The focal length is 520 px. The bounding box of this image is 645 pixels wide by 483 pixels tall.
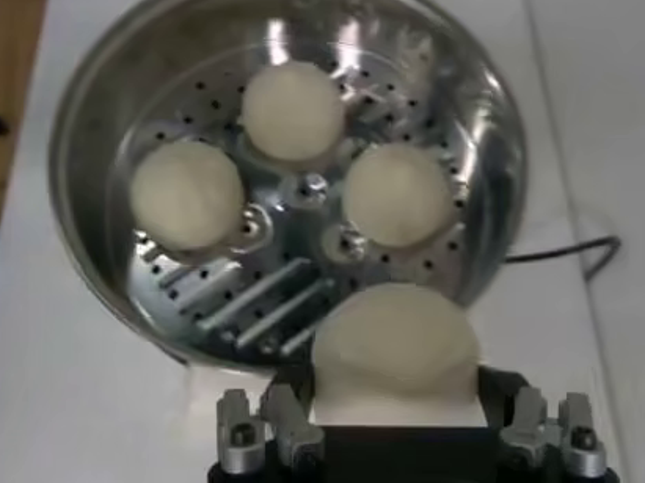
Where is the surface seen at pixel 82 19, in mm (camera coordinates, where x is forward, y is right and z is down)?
(649, -281, -261)

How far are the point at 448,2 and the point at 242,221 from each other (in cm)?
47.6

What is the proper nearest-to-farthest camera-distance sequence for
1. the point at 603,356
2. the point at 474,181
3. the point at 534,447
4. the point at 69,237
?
the point at 534,447 → the point at 69,237 → the point at 474,181 → the point at 603,356

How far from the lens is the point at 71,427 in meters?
0.471

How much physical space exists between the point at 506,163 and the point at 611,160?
0.230 m

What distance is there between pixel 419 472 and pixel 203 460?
364 millimetres

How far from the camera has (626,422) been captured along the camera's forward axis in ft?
1.517

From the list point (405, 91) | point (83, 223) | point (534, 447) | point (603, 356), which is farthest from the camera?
point (603, 356)

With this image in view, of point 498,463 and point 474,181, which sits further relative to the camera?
point 474,181

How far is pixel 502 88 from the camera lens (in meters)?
0.345

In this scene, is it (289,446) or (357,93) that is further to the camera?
(357,93)

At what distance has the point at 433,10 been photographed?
365mm

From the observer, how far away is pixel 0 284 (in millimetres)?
524

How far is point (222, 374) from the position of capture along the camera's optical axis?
11.36 inches

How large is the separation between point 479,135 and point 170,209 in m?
0.224

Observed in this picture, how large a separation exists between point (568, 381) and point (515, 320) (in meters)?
0.077

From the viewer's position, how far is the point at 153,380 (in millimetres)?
486

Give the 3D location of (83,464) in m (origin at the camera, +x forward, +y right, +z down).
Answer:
(0.458, -0.203, 0.192)

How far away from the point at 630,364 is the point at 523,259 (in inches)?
5.66

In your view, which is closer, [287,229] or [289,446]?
[289,446]

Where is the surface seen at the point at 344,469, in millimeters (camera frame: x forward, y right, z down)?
(146, 6, 65)

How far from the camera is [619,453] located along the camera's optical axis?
455 mm

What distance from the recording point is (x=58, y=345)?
0.499 metres
